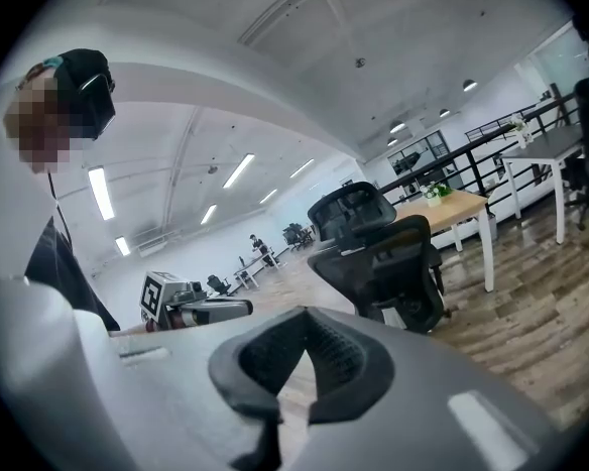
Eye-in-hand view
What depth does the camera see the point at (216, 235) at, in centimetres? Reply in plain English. In camera coordinates, the point at (216, 235) has a depth of 598.9 cm.
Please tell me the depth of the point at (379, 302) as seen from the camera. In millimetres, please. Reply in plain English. The z-distance from the camera to the point at (379, 302) is 602 mm.
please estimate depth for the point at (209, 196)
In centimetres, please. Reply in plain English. In this image, the depth of the point at (209, 196) is roughly 511.8 cm.
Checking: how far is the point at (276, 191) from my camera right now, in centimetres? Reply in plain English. The camera is separated from the point at (276, 191) by 655.3 cm.
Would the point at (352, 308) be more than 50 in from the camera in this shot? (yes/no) Yes
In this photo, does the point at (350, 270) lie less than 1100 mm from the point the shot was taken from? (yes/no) Yes
